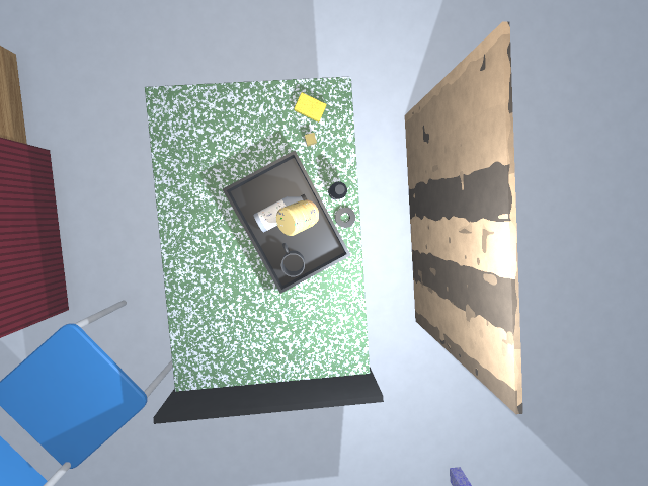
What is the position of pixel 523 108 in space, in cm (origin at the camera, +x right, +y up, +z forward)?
(101.4, 68.1, 201.8)

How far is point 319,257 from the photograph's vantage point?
1356 mm

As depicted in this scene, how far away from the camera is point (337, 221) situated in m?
1.33

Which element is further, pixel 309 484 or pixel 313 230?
pixel 309 484

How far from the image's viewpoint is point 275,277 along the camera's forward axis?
1.30 metres

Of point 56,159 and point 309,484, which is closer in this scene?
point 56,159

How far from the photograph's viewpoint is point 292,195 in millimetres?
1336

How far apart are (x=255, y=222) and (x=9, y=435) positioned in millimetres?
1806

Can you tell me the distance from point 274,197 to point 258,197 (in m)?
0.05

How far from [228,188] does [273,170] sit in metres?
0.17

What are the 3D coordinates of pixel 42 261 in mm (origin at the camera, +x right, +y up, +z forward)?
(-1259, -84, 1776)

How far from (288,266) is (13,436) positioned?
179.3cm

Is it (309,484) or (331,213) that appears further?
(309,484)

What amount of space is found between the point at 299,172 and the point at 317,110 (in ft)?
0.68

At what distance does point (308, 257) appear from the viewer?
53.29 inches

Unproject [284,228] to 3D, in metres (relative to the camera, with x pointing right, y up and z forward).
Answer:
(-0.121, 0.044, 1.203)

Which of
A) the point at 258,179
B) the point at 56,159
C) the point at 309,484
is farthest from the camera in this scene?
the point at 309,484

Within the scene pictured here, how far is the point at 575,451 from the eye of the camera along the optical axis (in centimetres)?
216.7

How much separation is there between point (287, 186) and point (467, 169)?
1.952 ft

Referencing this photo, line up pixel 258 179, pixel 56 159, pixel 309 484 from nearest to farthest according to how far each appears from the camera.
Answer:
pixel 258 179 < pixel 56 159 < pixel 309 484

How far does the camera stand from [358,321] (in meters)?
1.38

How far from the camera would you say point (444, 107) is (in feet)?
4.76

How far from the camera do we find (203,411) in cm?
120.3
